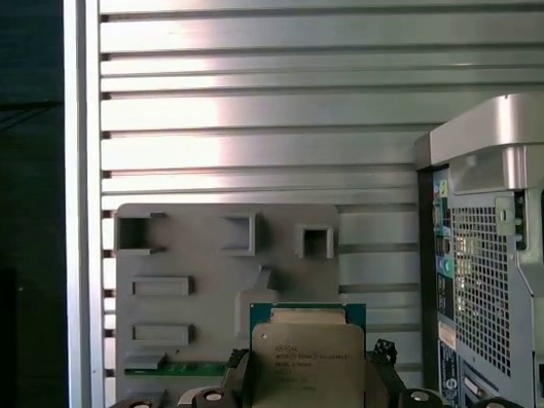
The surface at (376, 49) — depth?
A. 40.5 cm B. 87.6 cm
A
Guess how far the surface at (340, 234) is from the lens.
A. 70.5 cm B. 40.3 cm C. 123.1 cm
B
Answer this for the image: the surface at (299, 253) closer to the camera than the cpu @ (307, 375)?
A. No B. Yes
A
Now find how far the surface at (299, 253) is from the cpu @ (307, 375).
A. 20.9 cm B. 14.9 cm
A
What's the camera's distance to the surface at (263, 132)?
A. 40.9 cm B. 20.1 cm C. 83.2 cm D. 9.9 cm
A
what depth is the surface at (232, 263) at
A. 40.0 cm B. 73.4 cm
A
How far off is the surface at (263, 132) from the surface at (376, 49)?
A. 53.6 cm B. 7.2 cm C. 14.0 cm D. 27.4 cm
C
